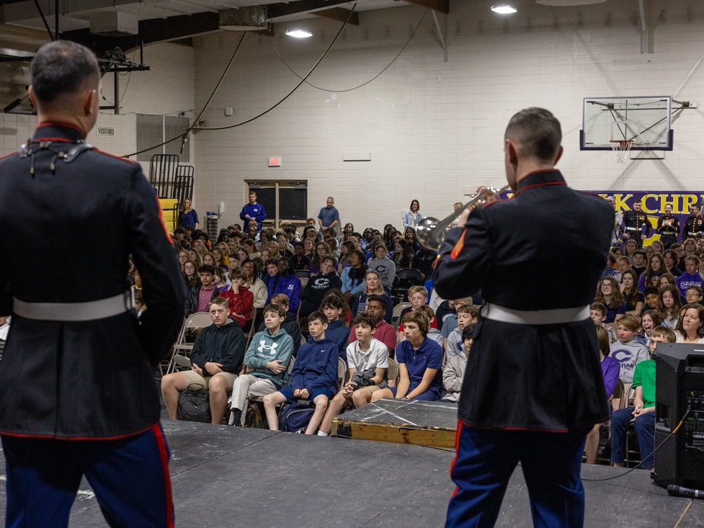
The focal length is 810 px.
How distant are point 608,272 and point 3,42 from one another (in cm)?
1098

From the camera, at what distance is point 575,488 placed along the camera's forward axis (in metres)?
2.16

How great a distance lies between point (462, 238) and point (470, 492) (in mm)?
670

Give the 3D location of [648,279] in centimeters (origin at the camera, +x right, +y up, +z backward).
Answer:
(330, -17, -901)

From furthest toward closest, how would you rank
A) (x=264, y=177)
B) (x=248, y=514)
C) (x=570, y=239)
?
(x=264, y=177) → (x=248, y=514) → (x=570, y=239)

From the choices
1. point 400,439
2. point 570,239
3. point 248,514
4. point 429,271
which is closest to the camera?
point 570,239

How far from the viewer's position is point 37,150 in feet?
5.86

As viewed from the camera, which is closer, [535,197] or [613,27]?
[535,197]

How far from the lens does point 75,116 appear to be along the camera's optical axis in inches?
71.8

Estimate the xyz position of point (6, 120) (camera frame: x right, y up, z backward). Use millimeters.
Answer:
(-6171, 2558, -14398)

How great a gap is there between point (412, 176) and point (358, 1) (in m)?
3.68

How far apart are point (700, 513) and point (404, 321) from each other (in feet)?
9.34

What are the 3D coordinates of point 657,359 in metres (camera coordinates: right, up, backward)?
(1.51, -0.47, -3.98)

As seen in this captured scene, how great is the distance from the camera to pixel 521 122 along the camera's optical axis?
7.01 ft

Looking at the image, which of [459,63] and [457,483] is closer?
[457,483]

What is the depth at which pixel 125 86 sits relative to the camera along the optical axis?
661 inches

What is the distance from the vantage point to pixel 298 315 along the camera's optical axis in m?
9.00

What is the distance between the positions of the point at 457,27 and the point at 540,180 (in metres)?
14.6

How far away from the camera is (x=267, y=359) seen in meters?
6.26

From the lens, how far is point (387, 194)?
16924mm

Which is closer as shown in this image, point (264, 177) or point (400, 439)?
point (400, 439)

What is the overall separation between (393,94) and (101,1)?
21.0 ft

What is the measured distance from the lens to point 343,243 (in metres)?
11.4
